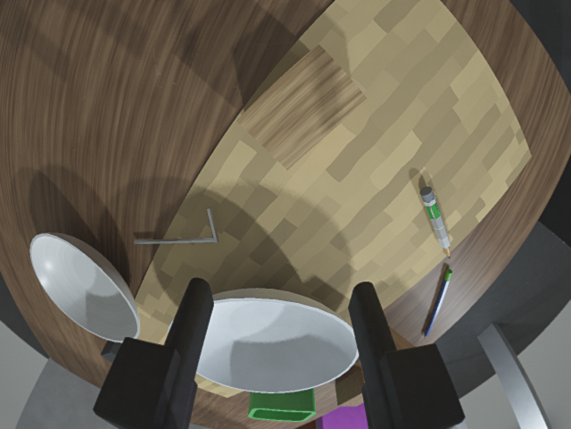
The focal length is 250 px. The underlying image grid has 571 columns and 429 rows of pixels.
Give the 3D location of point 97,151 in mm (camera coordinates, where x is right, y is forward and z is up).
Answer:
(-154, 155, 52)

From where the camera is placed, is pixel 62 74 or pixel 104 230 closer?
pixel 62 74

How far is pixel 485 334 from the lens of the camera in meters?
1.45

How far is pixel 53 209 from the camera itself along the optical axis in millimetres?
179

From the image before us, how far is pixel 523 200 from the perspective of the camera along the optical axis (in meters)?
0.18

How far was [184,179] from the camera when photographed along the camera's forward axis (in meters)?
0.17

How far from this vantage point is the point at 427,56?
0.12m

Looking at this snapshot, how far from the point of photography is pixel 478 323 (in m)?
1.42

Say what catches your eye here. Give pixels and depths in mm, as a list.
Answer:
- box [350, 390]: 295 mm
- pencil [436, 218]: 172 mm
- tray [283, 404]: 283 mm
- block [302, 107]: 117 mm
- bowl [274, 342]: 254 mm
- hex key [186, 240]: 188 mm

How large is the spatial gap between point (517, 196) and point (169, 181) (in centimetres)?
32.8

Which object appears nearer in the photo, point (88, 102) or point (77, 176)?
point (88, 102)

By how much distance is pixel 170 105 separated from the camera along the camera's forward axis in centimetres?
14.3

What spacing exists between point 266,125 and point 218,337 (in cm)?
22.8

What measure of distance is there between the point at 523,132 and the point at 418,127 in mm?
130

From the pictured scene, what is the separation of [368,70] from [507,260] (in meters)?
0.28

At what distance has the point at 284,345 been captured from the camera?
0.840 feet

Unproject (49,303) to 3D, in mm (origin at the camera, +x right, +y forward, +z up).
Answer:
(-409, 263, -154)

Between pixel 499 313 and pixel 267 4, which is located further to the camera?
pixel 499 313
